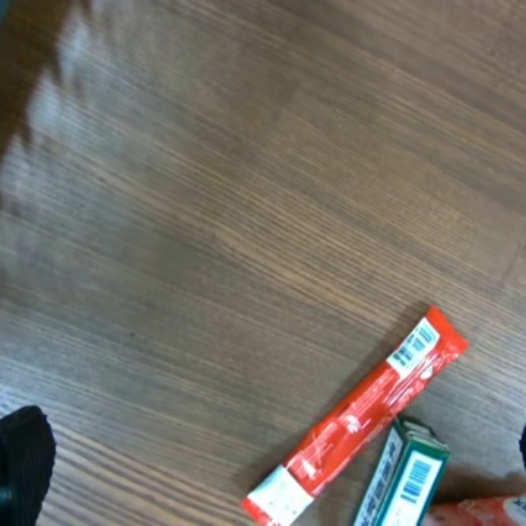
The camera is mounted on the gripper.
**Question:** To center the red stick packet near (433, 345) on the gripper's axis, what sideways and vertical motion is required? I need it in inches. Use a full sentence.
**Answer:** To center the red stick packet near (433, 345) on the tool axis, the gripper moves 3.2 in to the right and 3.5 in down.

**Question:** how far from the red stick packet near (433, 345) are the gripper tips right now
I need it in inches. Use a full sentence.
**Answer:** The distance separating the red stick packet from the fingertips is 7.7 in.

